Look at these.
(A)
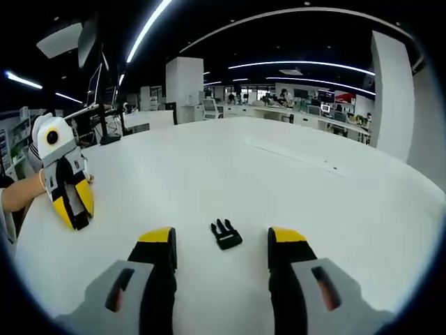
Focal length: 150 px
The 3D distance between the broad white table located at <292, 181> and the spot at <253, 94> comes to 5.14 m.
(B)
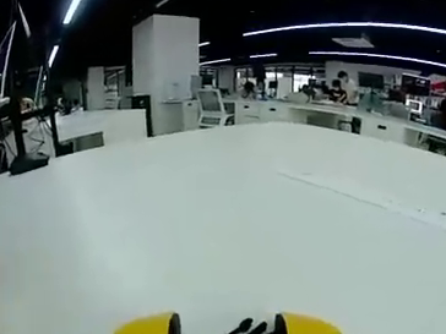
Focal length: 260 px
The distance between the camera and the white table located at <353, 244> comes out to 0.19 m.
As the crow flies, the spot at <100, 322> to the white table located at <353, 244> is 0.19 m.
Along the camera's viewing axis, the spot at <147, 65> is 4.42 m out.
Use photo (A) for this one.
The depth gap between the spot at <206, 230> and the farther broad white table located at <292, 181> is 0.08 m.
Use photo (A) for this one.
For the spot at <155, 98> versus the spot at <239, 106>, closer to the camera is the spot at <239, 106>.
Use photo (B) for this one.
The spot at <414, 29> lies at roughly 3.12 m from the camera.
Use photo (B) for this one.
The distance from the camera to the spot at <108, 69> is 5.31 m.
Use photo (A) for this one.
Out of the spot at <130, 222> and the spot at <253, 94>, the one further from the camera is the spot at <253, 94>.
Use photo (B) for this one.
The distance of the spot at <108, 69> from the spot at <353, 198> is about 6.22 m.
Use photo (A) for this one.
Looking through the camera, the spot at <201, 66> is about 4.18 m away.
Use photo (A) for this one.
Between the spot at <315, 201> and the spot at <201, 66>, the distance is 5.38 m.
